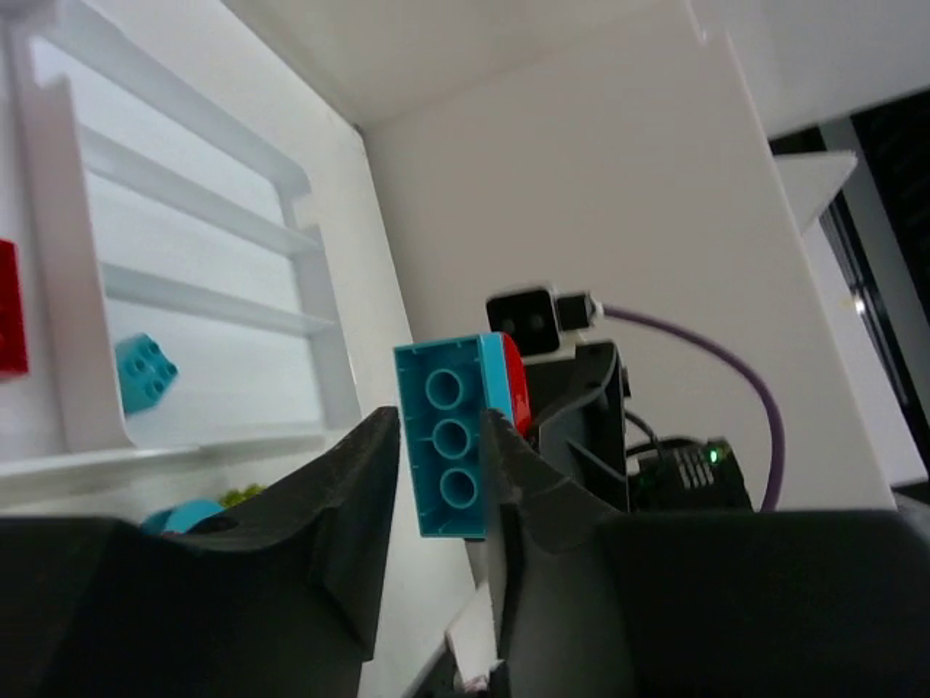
the teal brick approach-axis distance ahead of gripper (cm): 1
the small teal block approach depth from the fingertips (cm): 11
the small teal block horizontal side vs hand: left
